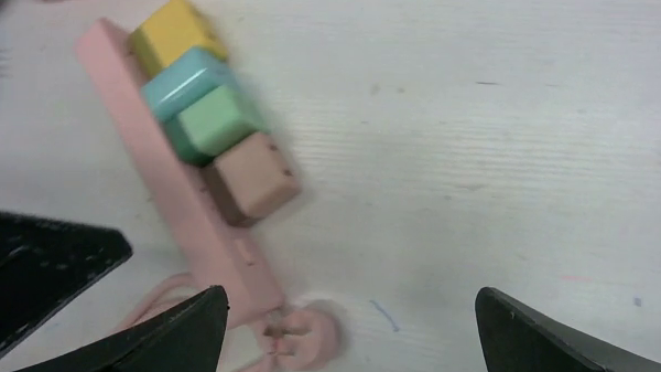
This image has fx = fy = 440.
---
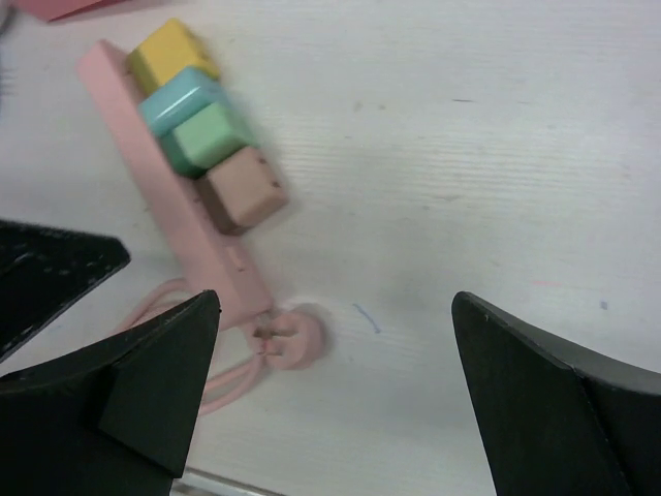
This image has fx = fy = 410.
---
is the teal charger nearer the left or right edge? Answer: Left
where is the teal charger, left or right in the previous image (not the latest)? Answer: Left
